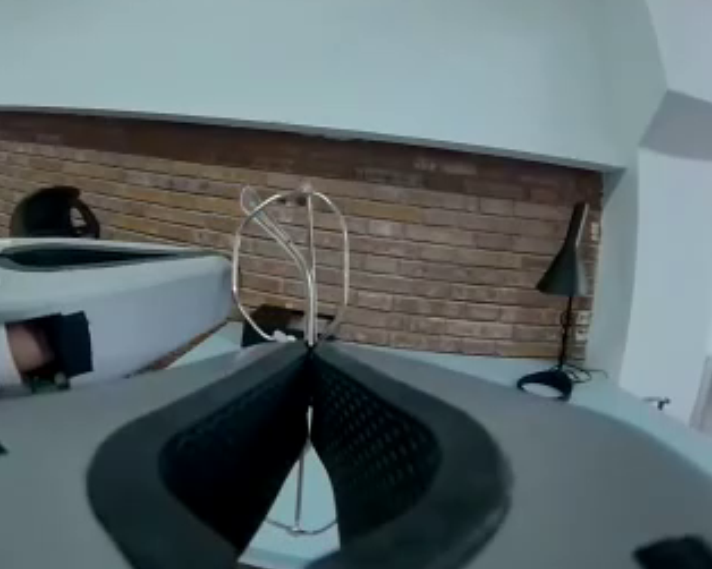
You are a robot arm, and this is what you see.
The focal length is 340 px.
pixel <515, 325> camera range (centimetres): 115.3
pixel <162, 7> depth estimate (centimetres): 83.9
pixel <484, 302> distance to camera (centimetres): 113.9
